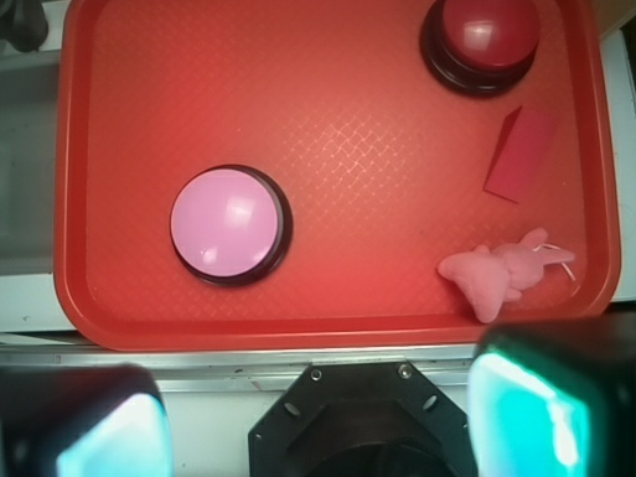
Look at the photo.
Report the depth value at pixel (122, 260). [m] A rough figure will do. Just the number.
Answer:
0.30
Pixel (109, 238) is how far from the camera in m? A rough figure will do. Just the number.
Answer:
0.30
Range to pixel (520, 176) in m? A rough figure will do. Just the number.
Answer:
0.30
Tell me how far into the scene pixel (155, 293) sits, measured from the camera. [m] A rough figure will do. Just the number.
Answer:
0.29
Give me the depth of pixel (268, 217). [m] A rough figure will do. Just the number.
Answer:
0.27
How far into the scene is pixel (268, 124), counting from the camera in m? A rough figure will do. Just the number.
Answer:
0.30
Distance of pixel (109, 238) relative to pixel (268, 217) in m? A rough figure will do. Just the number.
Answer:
0.13
